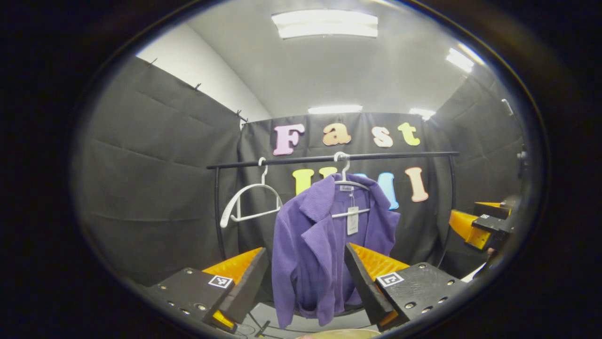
Is point 278,189 nearer to the point the photo was taken from than point 363,74? Yes.
the depth at point 391,212? Report lengths in cm. Leave out the unit. 40
Could you estimate how far point 336,126 is from the camera? Report lengths in cm. Leave out the unit. 128
Can you see whether point 369,245 or point 315,95 is farther from the camera? point 315,95
What is the direct line distance between point 315,95 and point 391,212? Report lengths in cm. Leave out the unit. 273
